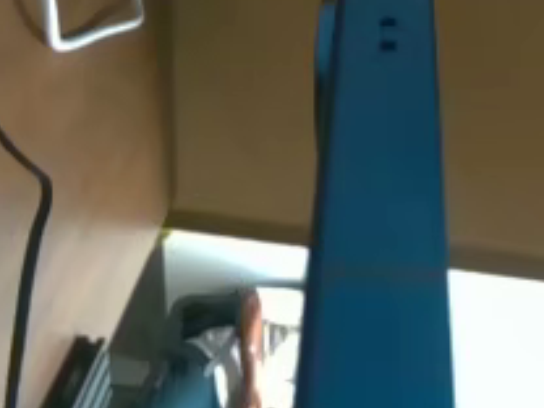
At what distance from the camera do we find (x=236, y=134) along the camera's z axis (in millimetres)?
979

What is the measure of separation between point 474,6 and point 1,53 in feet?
1.667

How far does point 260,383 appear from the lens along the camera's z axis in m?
2.774

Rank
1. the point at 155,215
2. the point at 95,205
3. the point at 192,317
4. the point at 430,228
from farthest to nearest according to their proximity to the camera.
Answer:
1. the point at 192,317
2. the point at 155,215
3. the point at 95,205
4. the point at 430,228

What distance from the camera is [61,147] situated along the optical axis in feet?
2.061

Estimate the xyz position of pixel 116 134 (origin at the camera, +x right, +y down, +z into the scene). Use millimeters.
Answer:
(-132, -60, 765)

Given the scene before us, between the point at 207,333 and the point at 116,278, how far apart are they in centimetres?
211.0

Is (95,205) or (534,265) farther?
(534,265)

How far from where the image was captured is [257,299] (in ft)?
9.315

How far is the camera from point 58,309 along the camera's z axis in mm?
657

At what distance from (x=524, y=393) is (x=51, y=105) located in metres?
2.870

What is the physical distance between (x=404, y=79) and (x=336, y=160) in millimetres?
17

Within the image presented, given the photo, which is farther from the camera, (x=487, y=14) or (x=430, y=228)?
(x=487, y=14)

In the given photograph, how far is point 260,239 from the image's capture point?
1021 mm

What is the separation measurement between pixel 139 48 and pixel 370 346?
753 mm

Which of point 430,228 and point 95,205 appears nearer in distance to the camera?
point 430,228

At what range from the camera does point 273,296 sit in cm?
288.2

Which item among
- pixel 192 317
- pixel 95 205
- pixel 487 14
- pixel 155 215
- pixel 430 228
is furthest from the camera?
pixel 192 317

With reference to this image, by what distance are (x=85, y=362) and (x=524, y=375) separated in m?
2.682

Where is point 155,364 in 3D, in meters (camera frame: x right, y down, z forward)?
(-0.368, 0.522, 2.834)

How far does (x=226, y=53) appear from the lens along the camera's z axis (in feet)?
3.060

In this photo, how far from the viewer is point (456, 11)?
0.860m

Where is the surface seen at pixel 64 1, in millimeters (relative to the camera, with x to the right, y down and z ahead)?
(-140, -139, 608)
